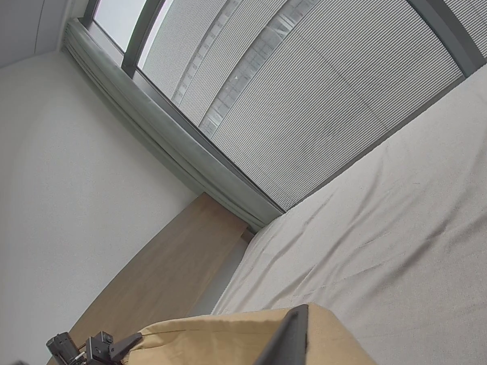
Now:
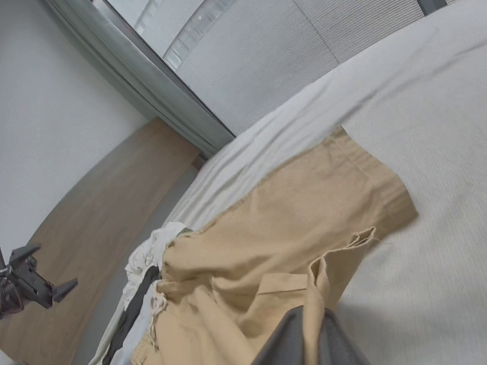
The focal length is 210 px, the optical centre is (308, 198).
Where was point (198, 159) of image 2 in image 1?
[246, 233]
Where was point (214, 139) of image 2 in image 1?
[260, 214]
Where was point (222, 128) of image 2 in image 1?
[268, 202]
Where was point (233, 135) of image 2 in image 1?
[279, 209]
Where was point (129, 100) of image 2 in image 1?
[177, 175]
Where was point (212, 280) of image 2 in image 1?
out of view
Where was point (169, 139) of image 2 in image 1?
[217, 214]
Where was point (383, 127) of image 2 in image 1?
[460, 290]
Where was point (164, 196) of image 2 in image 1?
[215, 274]
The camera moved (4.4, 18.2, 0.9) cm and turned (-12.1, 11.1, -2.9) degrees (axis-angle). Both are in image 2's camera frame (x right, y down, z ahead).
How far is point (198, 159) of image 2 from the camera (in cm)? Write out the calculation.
Same point in image 1: (246, 233)
Lens distortion: too large to triangulate
Estimated depth ≈ 131.6 cm
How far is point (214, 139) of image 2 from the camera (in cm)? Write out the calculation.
Same point in image 1: (260, 214)
Lens distortion: too large to triangulate
Estimated depth ≈ 126.3 cm
